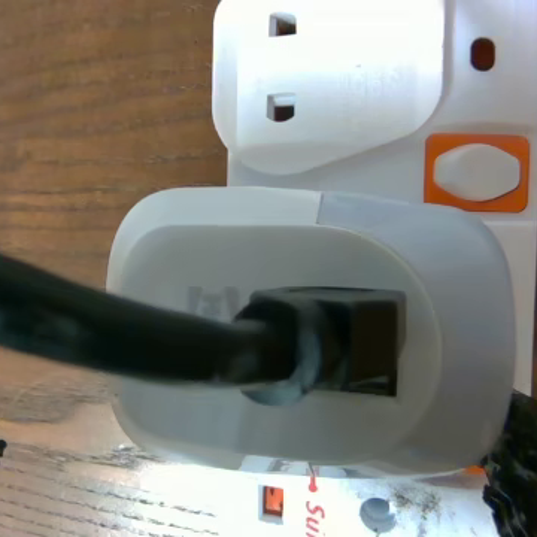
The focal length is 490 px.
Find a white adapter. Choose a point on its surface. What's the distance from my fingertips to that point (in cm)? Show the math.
Where the fingertips would meet: at (212, 444), depth ≈ 9.5 cm
White adapter: at (378, 103), depth ≈ 9.7 cm
Forward = object depth − fingertip depth = 9.7 − 9.5 = 0.2 cm
Right of the fingertips ≈ 3.3 cm
Down from the fingertips ≈ -6.7 cm
Total distance = √(forward² + right² + down²) = √(0.2² + 3.3² + (-6.7)²) = 7.5 cm
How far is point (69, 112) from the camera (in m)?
0.154
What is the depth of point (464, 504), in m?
0.099
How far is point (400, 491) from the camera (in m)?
0.101
